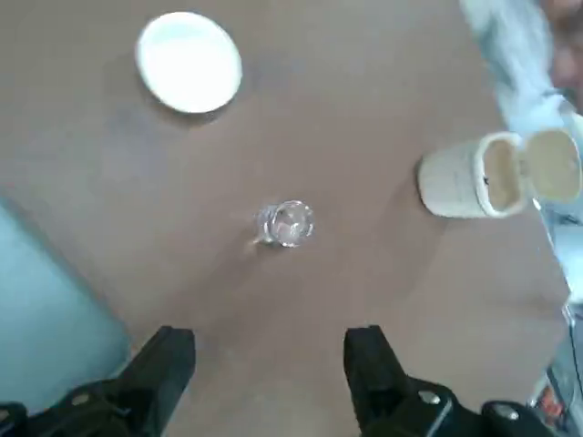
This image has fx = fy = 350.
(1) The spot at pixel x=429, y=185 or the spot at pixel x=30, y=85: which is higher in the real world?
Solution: the spot at pixel x=429, y=185
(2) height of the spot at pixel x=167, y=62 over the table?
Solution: around 1.5 centimeters
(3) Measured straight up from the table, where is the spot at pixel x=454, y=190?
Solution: around 8.5 centimeters
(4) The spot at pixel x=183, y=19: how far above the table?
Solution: around 4.3 centimeters
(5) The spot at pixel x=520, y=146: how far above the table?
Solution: around 13.7 centimeters
